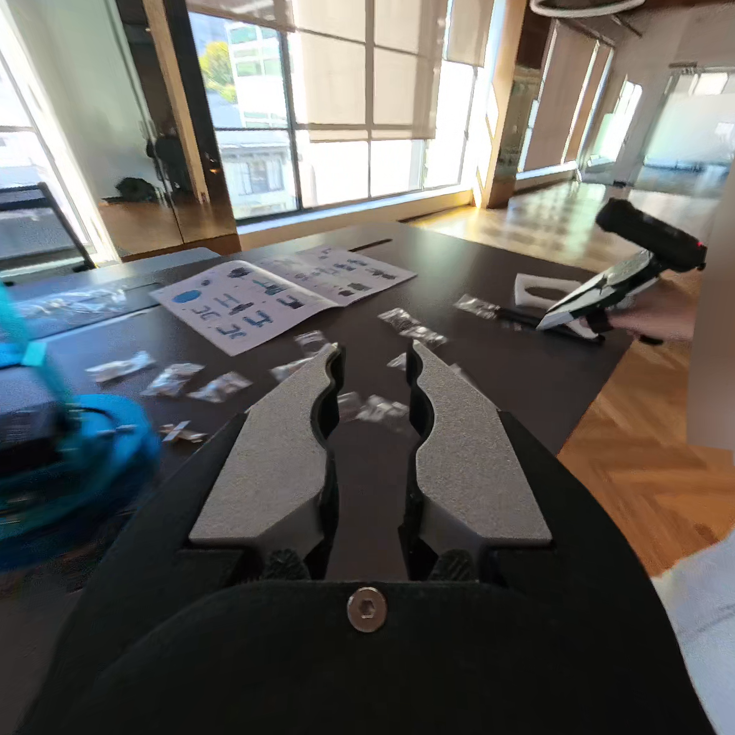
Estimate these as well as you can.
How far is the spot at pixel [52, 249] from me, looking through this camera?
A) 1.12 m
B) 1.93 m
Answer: B
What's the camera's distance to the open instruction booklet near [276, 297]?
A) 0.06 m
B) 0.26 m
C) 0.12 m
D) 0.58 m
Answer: D
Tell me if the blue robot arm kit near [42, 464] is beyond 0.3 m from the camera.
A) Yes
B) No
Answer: B
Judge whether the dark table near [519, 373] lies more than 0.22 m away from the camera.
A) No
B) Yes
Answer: B
